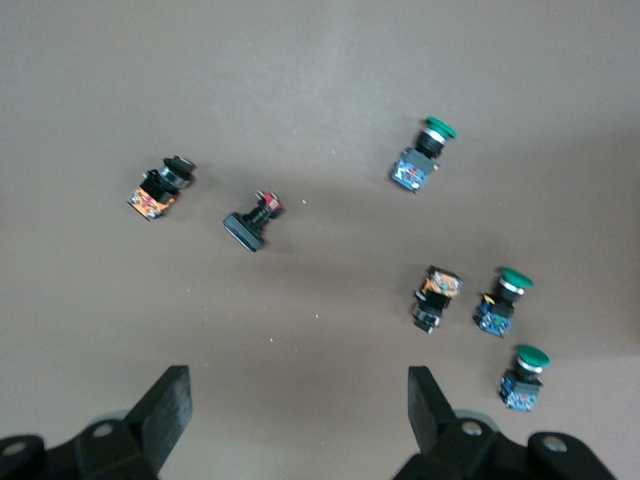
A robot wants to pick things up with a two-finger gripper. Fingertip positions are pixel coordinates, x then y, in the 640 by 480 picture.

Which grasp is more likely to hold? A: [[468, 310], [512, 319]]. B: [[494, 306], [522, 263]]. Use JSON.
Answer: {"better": "A", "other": "finger_hits_object"}

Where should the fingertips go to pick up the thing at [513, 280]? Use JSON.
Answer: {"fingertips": [[471, 324], [521, 269]]}

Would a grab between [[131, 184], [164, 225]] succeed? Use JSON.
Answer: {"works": true}

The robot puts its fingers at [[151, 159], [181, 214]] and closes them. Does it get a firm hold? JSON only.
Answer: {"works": true}

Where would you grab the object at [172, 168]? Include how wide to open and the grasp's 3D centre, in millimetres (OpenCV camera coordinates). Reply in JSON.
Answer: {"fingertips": [[145, 166], [185, 202]], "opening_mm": 59, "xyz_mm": [-180, -65, 441]}

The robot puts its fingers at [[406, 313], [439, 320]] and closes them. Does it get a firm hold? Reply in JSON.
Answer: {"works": true}

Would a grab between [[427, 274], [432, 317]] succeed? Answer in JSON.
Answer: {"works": false, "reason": "too_narrow"}

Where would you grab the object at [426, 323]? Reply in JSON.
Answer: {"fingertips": [[399, 289], [460, 304]]}

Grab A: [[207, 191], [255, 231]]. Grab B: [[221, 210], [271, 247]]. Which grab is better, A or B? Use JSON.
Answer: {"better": "B", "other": "finger_hits_object"}

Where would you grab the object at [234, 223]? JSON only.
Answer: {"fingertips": [[230, 239], [286, 191]]}

